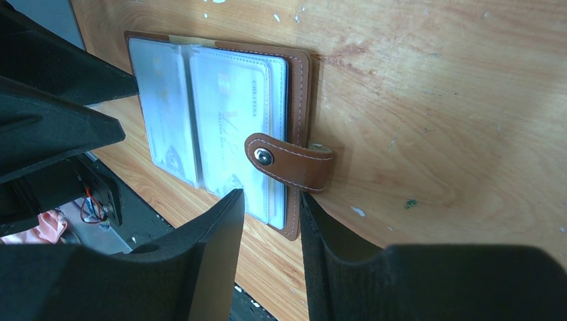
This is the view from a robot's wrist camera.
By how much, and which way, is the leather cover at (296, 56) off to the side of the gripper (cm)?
right by 1.3
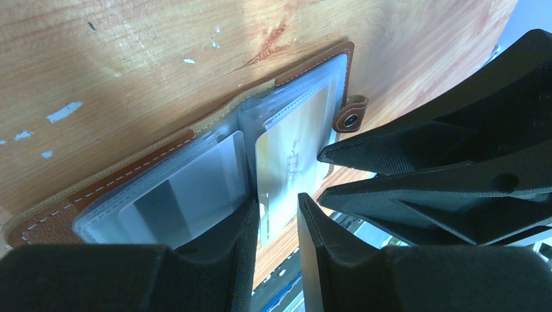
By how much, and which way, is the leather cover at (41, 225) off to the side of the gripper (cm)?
left by 7.0
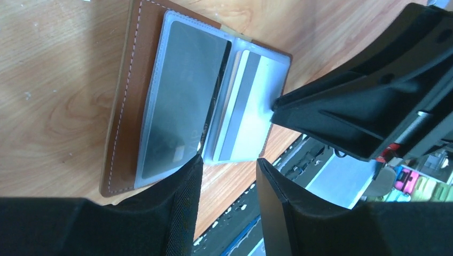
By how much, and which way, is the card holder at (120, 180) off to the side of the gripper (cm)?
left by 6.6
